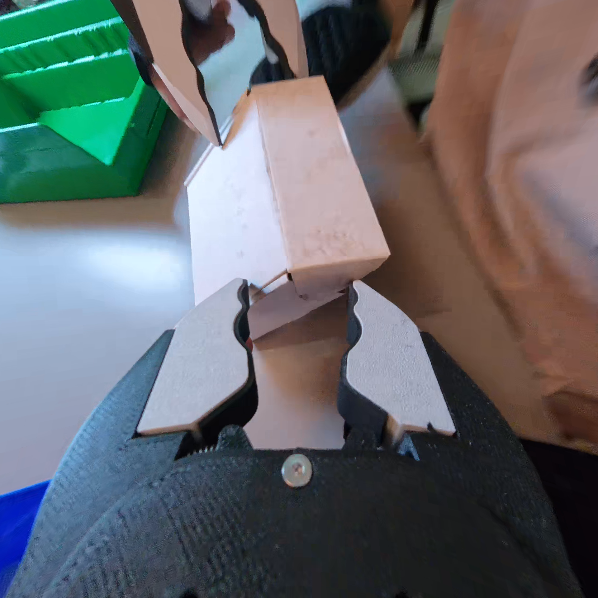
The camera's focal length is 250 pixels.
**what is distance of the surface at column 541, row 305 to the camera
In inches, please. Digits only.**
7.1

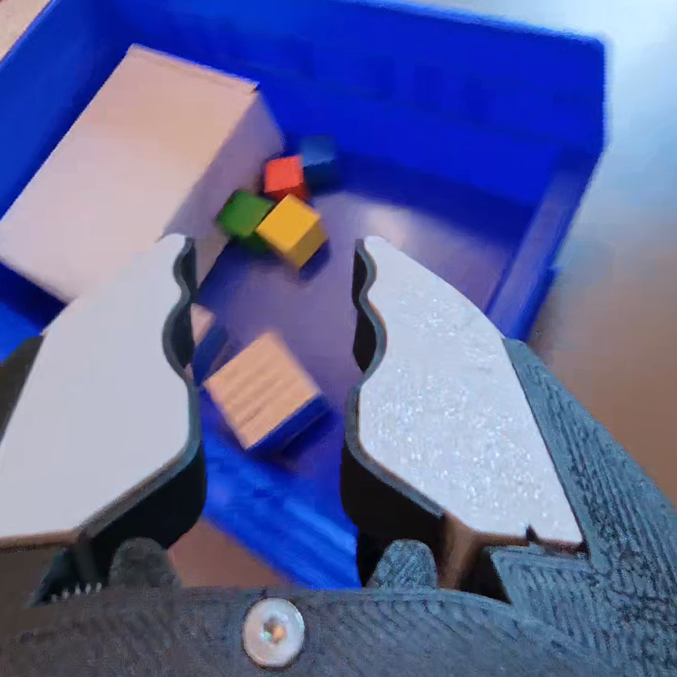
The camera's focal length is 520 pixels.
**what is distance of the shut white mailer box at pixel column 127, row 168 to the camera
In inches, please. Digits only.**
10.7

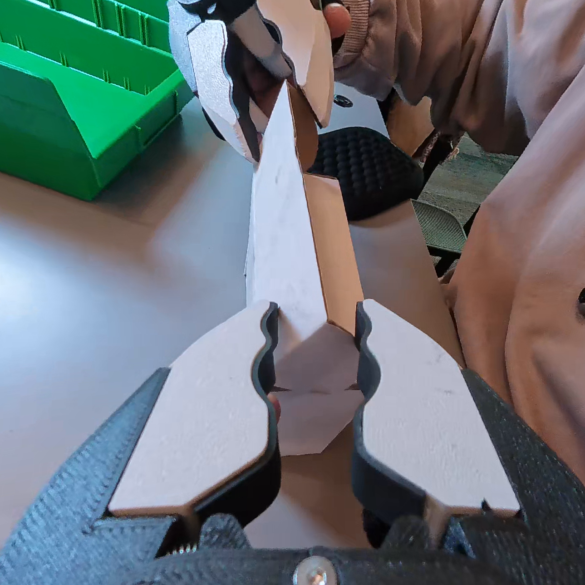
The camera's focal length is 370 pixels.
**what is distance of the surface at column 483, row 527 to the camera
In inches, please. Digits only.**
2.1

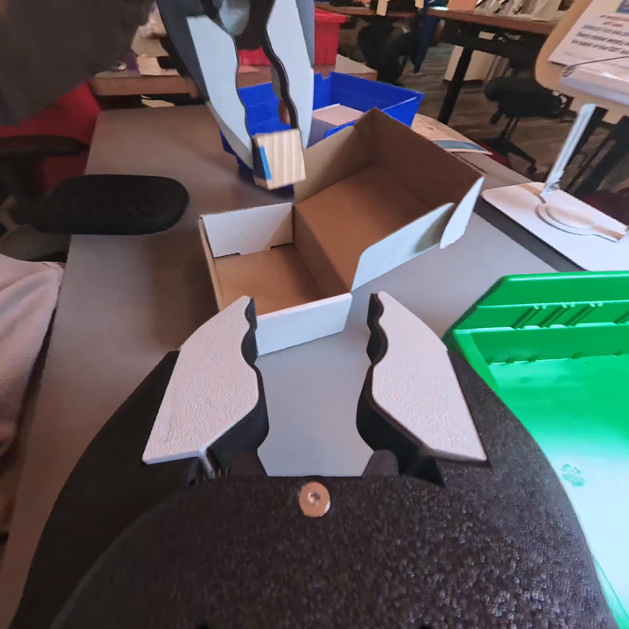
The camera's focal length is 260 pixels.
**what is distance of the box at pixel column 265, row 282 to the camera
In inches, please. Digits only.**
11.7

